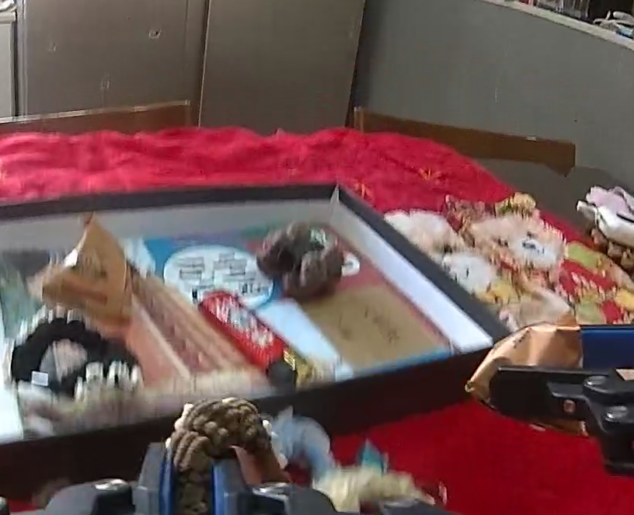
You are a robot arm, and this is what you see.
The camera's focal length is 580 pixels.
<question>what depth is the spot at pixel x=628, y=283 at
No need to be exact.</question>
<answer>52 centimetres</answer>
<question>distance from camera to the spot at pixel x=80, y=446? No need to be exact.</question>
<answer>20 centimetres</answer>
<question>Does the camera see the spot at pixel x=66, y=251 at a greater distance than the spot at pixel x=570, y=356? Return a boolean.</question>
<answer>true</answer>
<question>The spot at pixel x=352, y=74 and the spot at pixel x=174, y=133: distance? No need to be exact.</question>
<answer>113 centimetres</answer>
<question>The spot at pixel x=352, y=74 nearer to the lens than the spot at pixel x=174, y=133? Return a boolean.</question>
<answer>false</answer>
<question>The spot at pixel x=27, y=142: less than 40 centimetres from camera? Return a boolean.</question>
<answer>false</answer>
